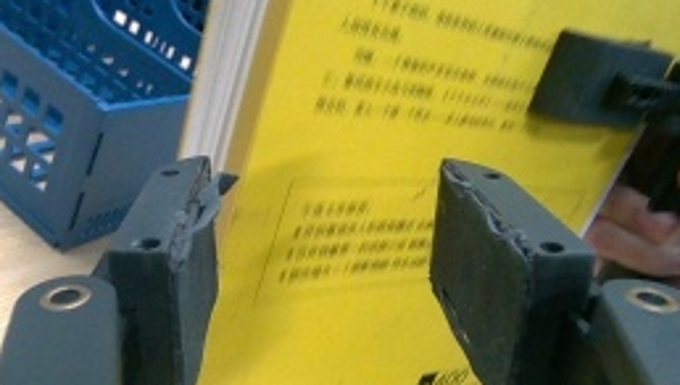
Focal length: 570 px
Input: By how much does the camera's distance to pixel 380,201 exceed its distance to pixel 230,93?
Output: 3.0 centimetres
Input: How far is the yellow back cover at 365,135 from where the picture was taken?
A: 13.8 centimetres B: 4.4 centimetres C: 7.8 centimetres D: 2.5 centimetres
Output: A: 13.8 centimetres
Input: What is the depth value of pixel 412,241?
A: 26.9 centimetres B: 43.5 centimetres C: 16.6 centimetres
Output: C: 16.6 centimetres
Input: Pixel 225,88 and pixel 531,191: which of them is farther from the lens?
A: pixel 531,191 B: pixel 225,88
Output: A: pixel 531,191
Input: In the actual world, the yellow back cover at 365,135 is how far from pixel 412,241?
A: 4.2 centimetres B: 2.2 centimetres C: 1.1 centimetres
Output: A: 4.2 centimetres
Input: the depth at pixel 375,357?
A: 61.7 centimetres B: 18.3 centimetres C: 33.6 centimetres
Output: B: 18.3 centimetres
Input: I need the actual distance from pixel 375,357 to pixel 641,77, not the on-screen one.
A: 11.2 centimetres B: 6.9 centimetres
Output: A: 11.2 centimetres
Input: Where along the depth axis is pixel 641,77, counting from the camera?
A: 9.2 centimetres B: 53.9 centimetres C: 29.9 centimetres D: 16.6 centimetres
Output: D: 16.6 centimetres
